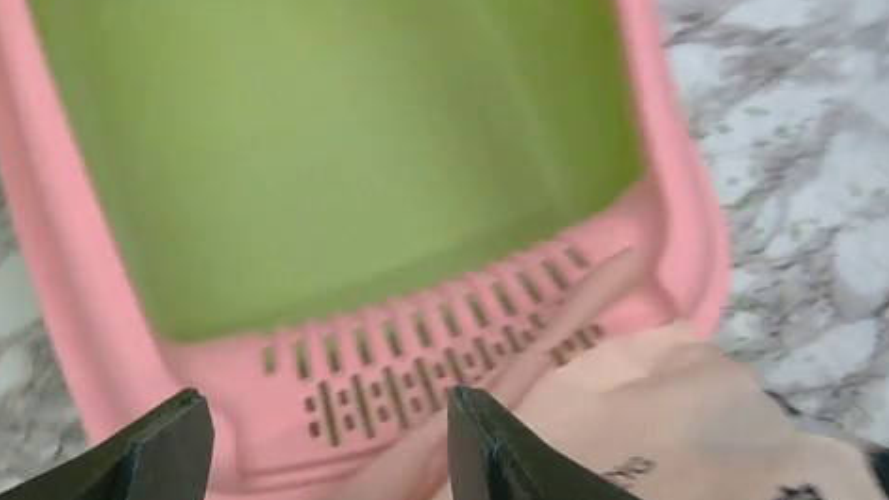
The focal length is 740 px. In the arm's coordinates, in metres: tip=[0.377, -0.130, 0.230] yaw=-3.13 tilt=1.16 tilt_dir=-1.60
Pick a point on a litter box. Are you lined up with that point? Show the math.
Litter box: pixel (329, 112)
Spot straight below the gripper: (309, 459)
Error right in the image ≈ 0.011 m
Error up in the image ≈ 0.194 m
Image right, in the arm's axes = (cos(yaw), sin(yaw)) = (cos(-3.13), sin(-3.13)) = (-1.000, -0.012)
Image up, in the arm's axes = (-sin(yaw), cos(yaw)) = (0.012, -1.000)
Move = error right × image right + error up × image up = 0.011 × (-1.000, -0.012) + 0.194 × (0.012, -1.000) = (-0.009, -0.194) m
Goal = tip + move = (0.377, -0.130) + (-0.009, -0.194) = (0.368, -0.324) m
Length of the move = √((-0.009)² + (-0.194)²) = 0.194 m
Lined up (within 0.02 m)? 0.194 ≥ 0.02, so no
